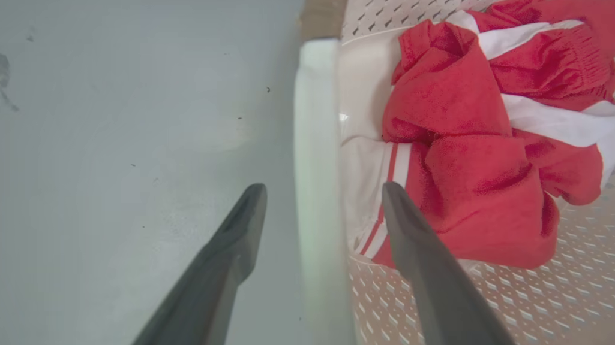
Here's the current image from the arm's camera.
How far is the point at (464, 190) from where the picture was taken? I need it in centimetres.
It's 16.8 centimetres away.
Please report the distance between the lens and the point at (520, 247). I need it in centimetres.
18.5 centimetres.
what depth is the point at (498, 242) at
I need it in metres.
About 0.181 metres from the camera.
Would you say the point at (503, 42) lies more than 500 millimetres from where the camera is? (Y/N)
N
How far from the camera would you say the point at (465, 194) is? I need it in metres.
That's 0.169 metres.
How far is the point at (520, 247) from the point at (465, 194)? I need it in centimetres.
approx 6.4 centimetres
